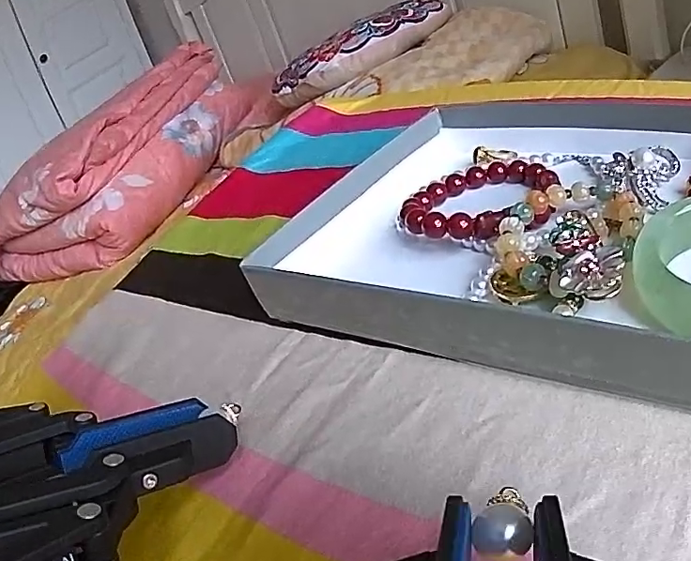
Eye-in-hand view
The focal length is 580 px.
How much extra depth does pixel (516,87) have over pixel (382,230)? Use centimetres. About 13.9 centimetres.
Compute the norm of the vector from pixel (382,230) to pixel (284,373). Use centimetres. About 9.9 centimetres.
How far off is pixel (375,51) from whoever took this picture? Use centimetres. About 97.6 centimetres.
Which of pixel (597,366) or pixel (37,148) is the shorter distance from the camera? Pixel (597,366).
